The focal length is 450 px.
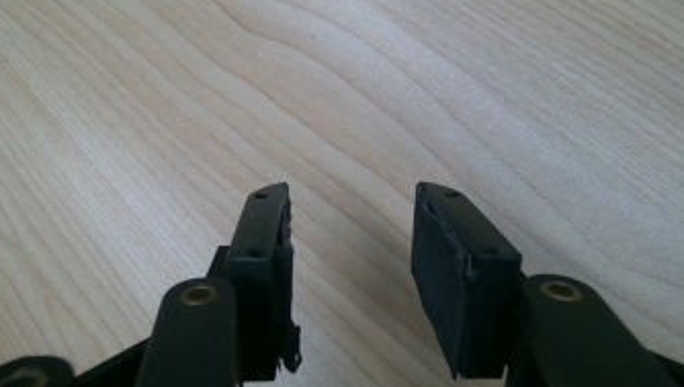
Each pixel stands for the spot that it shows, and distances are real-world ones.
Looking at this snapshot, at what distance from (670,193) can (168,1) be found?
169 mm

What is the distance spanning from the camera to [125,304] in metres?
0.135

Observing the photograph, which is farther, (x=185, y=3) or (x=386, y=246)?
(x=185, y=3)

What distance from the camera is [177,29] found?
152 millimetres

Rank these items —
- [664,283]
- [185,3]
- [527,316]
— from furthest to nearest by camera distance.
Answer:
1. [185,3]
2. [664,283]
3. [527,316]

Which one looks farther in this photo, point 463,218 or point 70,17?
point 70,17

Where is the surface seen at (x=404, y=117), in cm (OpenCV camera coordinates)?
(1.9, -2.3, 13.8)

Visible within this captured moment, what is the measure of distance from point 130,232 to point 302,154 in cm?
6.1

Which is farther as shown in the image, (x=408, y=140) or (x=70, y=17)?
(x=70, y=17)

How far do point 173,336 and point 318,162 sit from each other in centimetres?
8.5

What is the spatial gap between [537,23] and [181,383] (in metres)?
0.139

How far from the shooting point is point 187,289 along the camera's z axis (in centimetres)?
6.9

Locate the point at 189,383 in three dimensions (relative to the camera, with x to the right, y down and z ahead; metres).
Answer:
(-0.018, 0.023, 0.052)

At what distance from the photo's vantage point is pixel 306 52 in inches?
5.72

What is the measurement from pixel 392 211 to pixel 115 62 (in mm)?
110

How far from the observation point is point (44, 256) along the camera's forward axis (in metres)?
0.142

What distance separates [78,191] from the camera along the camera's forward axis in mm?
144

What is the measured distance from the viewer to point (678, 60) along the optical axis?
132 millimetres

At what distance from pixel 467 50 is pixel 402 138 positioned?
0.035 m

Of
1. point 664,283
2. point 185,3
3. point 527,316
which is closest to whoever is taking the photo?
point 527,316

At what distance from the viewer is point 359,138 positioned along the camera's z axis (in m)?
0.138

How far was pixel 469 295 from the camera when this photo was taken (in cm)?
7.2

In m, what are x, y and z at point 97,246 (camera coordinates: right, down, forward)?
(-0.080, 0.017, 0.140)
